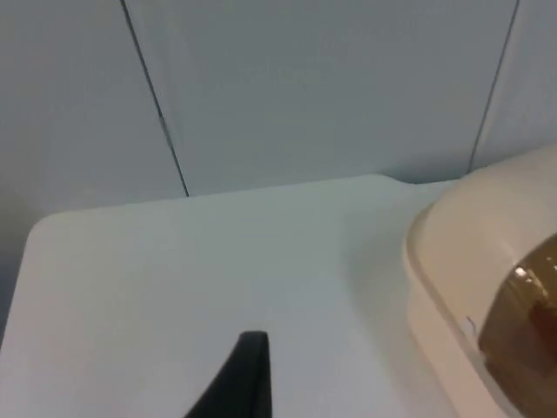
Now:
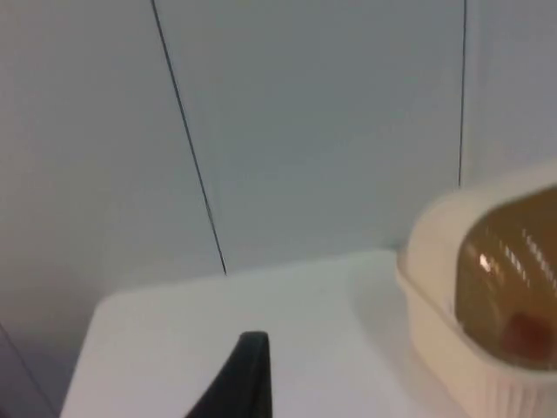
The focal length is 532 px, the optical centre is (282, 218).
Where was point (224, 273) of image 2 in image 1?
[186, 196]
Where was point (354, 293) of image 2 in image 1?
[342, 239]
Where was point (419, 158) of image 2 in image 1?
[444, 75]
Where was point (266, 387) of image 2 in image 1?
on the gripper
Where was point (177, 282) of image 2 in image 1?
[128, 204]
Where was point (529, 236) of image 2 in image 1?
out of view
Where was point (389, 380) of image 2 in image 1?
[377, 368]
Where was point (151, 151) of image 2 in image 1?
[81, 50]
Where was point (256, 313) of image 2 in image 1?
[223, 257]
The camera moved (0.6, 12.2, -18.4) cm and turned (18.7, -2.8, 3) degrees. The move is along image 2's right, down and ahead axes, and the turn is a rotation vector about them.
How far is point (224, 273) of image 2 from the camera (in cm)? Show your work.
Same point in image 1: (186, 196)
Lens distortion: small
Corrected for the turn = (186, 196) rotated by (-18.7, 2.8, -3) degrees = (213, 378)
Shift in y = 378 - 273 = 105 px
Pixels from centre = 378 - 218 = 160 px
Depth = (focal length * move down - pixels from centre * move ahead) / shift = (532 * 12.2 - 160 * (-18.4)) / 105 = (6490.4 - (-2944)) / 105 = 9434.4 / 105 = 89.9 cm
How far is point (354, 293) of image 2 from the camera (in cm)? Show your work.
Same point in image 1: (342, 239)
Lens distortion: small
Corrected for the turn = (342, 239) rotated by (-18.7, 2.8, -3) degrees = (380, 418)
Shift in y = 418 - 293 = 125 px
Pixels from centre = 418 - 218 = 200 px
Depth = (focal length * move down - pixels from centre * move ahead) / shift = (532 * 12.2 - 200 * (-18.4)) / 125 = (6490.4 - (-3680)) / 125 = 10170.4 / 125 = 81.4 cm
